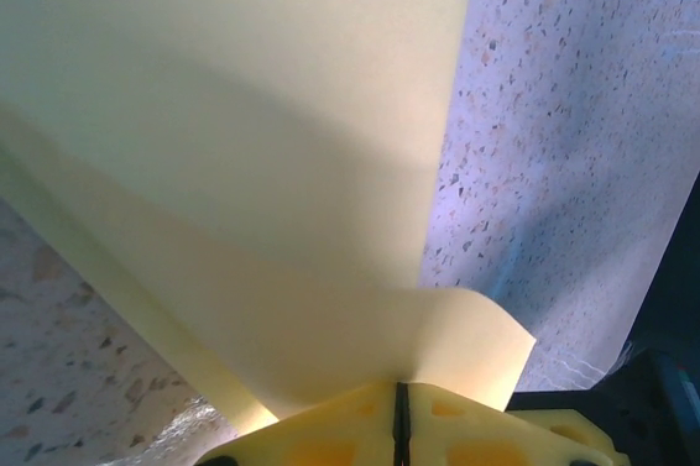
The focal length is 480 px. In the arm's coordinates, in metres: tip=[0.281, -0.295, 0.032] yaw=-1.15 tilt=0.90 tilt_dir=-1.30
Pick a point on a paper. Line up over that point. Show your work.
Paper: at (224, 106)
Spot straight below the gripper: (347, 368)
Offset right in the picture ≈ -0.011 m
Offset up in the picture ≈ 0.057 m
Picture right, in the arm's axes = (cos(yaw), sin(yaw)) = (cos(-1.15), sin(-1.15)) = (0.408, -0.913)
Picture up, in the arm's axes = (-sin(yaw), cos(yaw)) = (0.913, 0.408)
Move = offset right × picture right + offset up × picture up = -0.011 × (0.408, -0.913) + 0.057 × (0.913, 0.408) = (0.048, 0.033) m
New position = tip + move = (0.281, -0.295) + (0.048, 0.033) = (0.329, -0.262) m
Length of the move = √(0.048² + 0.033²) = 0.058 m
Already lined up (within 0.02 m)? 0.058 ≥ 0.02, so no
